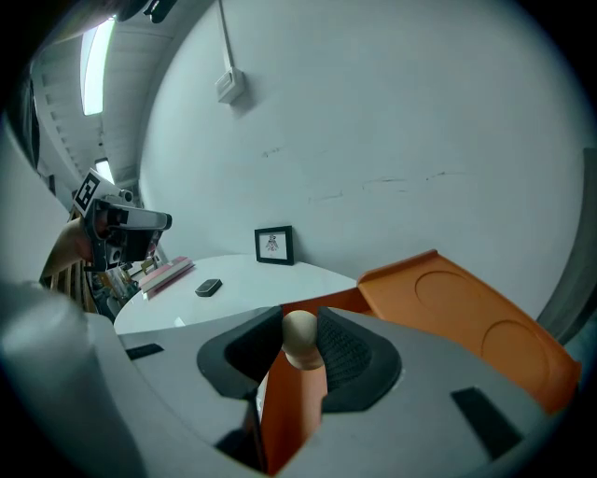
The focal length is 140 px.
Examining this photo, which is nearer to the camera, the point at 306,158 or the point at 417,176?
the point at 417,176

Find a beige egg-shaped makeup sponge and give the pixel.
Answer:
(301, 337)

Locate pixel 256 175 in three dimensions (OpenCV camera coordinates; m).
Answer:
(-0.128, -0.193, 0.390)

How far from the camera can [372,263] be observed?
1.087ft

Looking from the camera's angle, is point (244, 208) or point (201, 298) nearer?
point (201, 298)

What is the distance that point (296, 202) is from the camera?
0.367 m

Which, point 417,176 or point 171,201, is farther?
point 171,201

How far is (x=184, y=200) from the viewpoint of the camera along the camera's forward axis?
0.725m

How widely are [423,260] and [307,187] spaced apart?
283mm

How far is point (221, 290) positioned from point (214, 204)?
0.390 metres

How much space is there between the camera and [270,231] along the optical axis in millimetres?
442

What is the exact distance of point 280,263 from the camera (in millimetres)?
427

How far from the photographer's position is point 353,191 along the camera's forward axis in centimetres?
28.8

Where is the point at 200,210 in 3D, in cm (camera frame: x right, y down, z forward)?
(-52.4, -15.4, 65.3)

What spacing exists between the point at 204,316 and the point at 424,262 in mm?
454

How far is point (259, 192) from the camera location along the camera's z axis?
41.3 centimetres

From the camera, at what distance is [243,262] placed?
0.516 metres

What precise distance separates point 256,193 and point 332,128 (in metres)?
0.283
